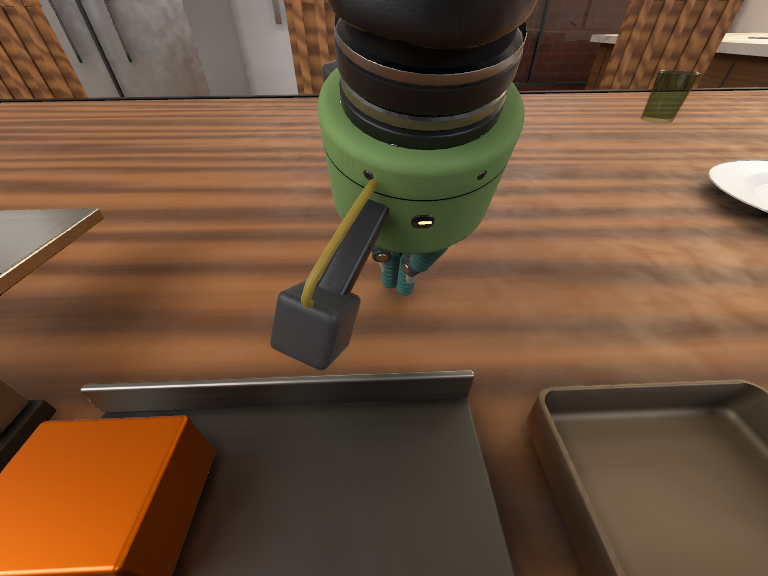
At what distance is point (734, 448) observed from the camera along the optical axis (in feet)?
0.542

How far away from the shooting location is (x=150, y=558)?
108mm

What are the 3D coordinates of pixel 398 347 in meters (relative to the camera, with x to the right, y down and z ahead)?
(0.010, 0.041, 0.222)

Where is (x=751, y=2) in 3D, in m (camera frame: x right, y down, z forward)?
(3.131, -2.432, 2.711)

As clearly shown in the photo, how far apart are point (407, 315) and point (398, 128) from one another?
158 mm

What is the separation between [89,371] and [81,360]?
0.015m

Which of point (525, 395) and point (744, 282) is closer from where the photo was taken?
point (525, 395)

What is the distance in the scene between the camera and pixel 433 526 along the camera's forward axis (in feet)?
0.434

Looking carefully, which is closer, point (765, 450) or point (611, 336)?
point (765, 450)

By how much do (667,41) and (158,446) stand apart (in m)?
1.698

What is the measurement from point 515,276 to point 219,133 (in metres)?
0.669

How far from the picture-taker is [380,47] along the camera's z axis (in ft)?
0.299

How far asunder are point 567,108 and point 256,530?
3.392 feet

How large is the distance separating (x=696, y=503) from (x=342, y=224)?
0.665ft

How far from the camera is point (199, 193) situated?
42.6 centimetres

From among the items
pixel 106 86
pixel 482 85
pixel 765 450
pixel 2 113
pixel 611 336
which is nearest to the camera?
pixel 482 85

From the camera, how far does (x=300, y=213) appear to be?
379mm

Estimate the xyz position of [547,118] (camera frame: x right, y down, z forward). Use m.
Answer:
(0.379, -0.393, 0.738)

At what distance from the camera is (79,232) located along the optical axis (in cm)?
23.8

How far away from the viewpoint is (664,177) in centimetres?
45.7

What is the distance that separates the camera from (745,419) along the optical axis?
172 millimetres

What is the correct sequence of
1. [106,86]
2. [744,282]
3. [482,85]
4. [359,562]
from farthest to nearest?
[106,86], [744,282], [359,562], [482,85]

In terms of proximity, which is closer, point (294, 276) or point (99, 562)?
point (99, 562)
